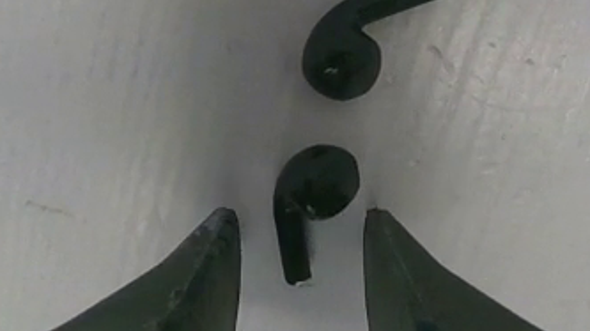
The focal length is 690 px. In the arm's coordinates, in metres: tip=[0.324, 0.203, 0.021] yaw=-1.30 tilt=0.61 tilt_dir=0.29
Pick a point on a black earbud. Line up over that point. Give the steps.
Black earbud: pixel (316, 186)
Spot straight below the gripper: (302, 224)
Offset right in the image ≈ 0.004 m
Offset up in the image ≈ 0.009 m
Image right, in the arm's axes = (cos(yaw), sin(yaw)) = (cos(-1.30), sin(-1.30)) = (0.267, -0.964)
Image up, in the arm's axes = (-sin(yaw), cos(yaw)) = (0.964, 0.267)
Move = offset right × image right + offset up × image up = 0.004 × (0.267, -0.964) + 0.009 × (0.964, 0.267) = (0.010, -0.001) m
Goal = tip + move = (0.324, 0.203) + (0.010, -0.001) = (0.334, 0.202) m
Length of the move = √(0.010² + (-0.001)²) = 0.010 m
Lined up before moving (within 0.02 m)? 0.010 < 0.02, so yes
